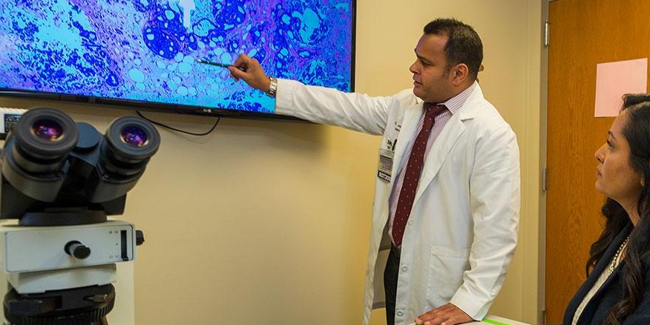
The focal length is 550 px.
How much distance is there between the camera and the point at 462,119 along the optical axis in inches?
72.5

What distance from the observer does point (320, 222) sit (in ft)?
7.37

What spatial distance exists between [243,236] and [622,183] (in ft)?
4.31

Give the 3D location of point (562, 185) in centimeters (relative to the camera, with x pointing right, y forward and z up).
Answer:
(129, 295, -13)

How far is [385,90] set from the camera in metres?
2.45

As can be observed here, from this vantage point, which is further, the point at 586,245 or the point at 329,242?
the point at 586,245

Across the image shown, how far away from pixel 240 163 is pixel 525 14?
2.03 meters

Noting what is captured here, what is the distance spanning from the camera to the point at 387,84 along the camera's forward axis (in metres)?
2.46

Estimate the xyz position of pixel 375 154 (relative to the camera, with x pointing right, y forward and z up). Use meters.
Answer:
(0.22, 2.44, 0.03)

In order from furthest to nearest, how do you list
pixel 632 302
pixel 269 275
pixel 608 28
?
1. pixel 608 28
2. pixel 269 275
3. pixel 632 302

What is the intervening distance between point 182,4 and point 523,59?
210 cm

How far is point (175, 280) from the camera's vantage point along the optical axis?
6.13 feet

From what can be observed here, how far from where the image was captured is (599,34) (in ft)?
9.18

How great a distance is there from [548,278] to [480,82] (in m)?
1.16

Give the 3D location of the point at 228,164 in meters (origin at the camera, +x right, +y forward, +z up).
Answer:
(-0.35, 1.98, -0.01)

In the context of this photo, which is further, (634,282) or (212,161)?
(212,161)

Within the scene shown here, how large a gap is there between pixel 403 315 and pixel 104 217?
46.8 inches

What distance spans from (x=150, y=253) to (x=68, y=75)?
612mm

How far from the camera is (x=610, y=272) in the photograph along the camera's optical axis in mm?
1120

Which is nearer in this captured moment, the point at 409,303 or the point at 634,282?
the point at 634,282

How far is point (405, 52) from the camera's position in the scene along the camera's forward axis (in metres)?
2.52

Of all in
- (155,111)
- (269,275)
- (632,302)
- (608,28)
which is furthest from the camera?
(608,28)

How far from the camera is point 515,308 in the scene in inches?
122
